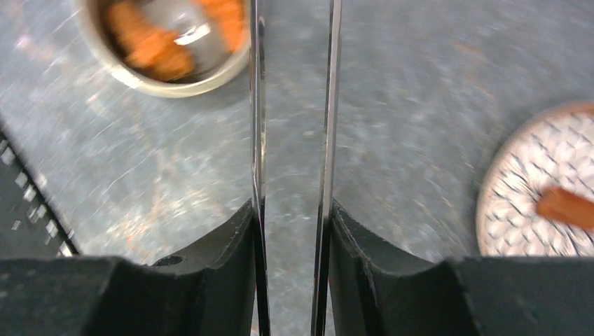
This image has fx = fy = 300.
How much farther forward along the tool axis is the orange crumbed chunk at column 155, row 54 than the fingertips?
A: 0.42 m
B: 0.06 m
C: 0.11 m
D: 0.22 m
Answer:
C
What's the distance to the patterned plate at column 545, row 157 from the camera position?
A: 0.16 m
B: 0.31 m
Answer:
B
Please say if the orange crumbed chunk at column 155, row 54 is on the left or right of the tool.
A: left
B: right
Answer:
A
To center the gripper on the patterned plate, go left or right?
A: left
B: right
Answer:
B
